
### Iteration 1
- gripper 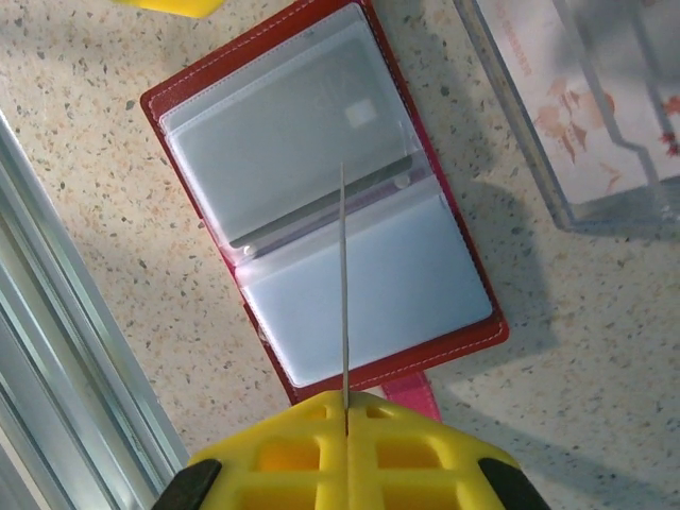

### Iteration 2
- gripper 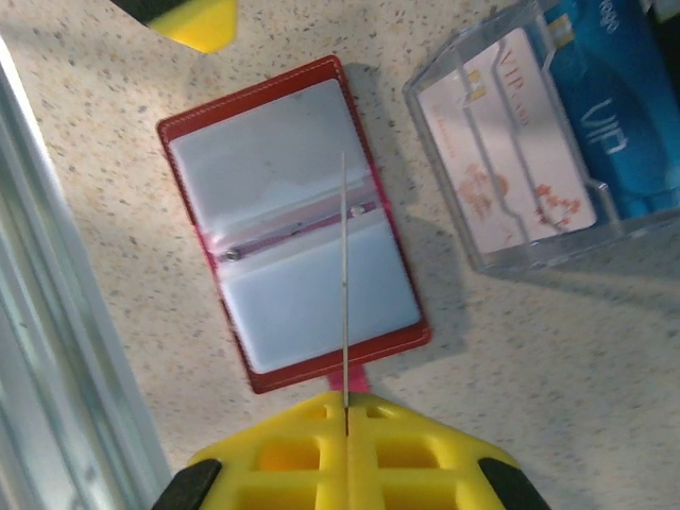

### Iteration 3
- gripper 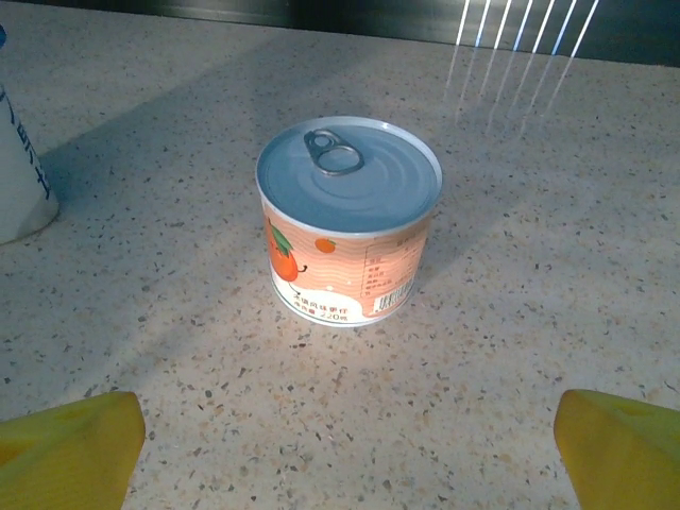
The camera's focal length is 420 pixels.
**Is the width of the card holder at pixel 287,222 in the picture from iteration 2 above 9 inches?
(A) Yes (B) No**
B

